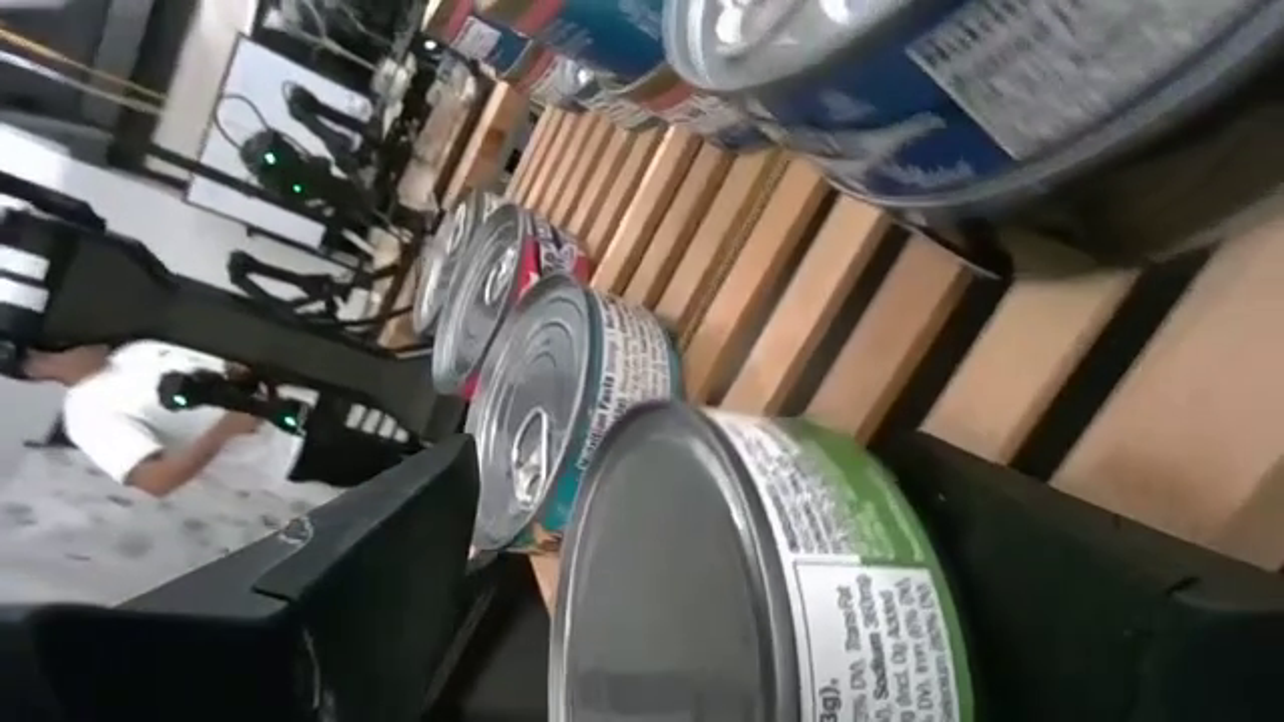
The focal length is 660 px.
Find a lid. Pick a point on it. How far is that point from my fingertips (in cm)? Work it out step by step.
Where the fingertips would meet: pixel (700, 470), depth ≈ 10.9 cm
Lid: pixel (524, 414), depth ≈ 19.9 cm
Ahead = object depth - fingertip depth = 19.9 - 10.9 = 9.0 cm
Right of the fingertips ≈ -4.5 cm
Down from the fingertips ≈ -0.2 cm
Distance = sqrt(ahead^2 + right^2 + down^2) = sqrt(9.0^2 + (-4.5)^2 + (-0.2)^2) = 10.1 cm
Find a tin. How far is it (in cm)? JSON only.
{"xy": [518, 251], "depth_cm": 24.9}
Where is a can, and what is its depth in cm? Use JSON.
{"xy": [747, 544], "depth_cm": 8.6}
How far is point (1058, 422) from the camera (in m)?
0.106
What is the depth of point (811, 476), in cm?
9.2
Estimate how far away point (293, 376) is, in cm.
45.1
